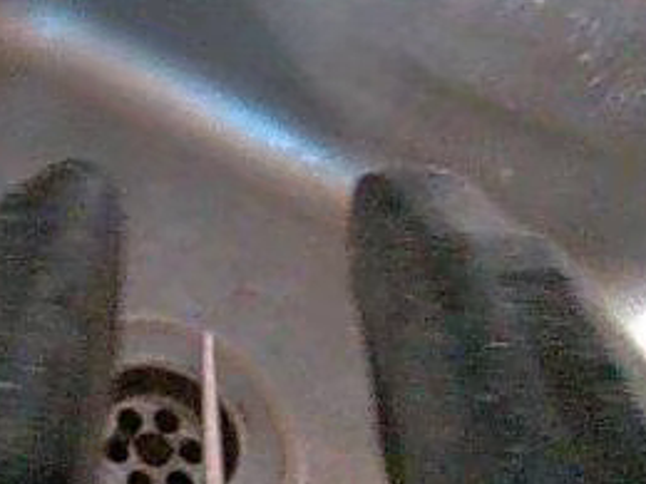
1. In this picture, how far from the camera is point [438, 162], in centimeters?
40.5
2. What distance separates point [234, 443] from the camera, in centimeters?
33.5
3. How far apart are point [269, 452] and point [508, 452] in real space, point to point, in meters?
0.276
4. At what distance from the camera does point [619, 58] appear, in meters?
0.363
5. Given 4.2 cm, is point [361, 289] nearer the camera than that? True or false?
false
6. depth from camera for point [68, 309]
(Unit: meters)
0.072
